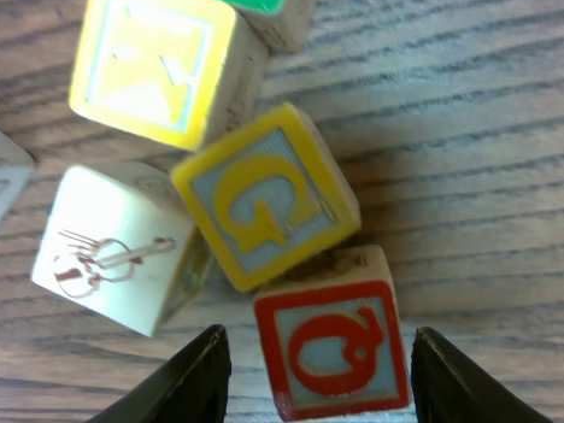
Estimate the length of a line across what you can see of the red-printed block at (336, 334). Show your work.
Actual size ≈ 2.9 cm
Edges: (263, 348), (398, 324)
Size in the image = √((398 - 263)² + (348 - 324)²) = 137 px
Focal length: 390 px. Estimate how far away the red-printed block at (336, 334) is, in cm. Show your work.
Distance from the camera = focal length × actual size / size in the image = 390 × 2.9 / 137 = 8.3 cm
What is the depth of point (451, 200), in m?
0.11
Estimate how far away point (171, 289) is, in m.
0.09
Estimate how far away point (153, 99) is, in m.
0.08
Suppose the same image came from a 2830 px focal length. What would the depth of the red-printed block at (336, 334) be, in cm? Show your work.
Distance from the camera = focal length × actual size / size in the image = 2830 × 2.9 / 137 = 59.9 cm
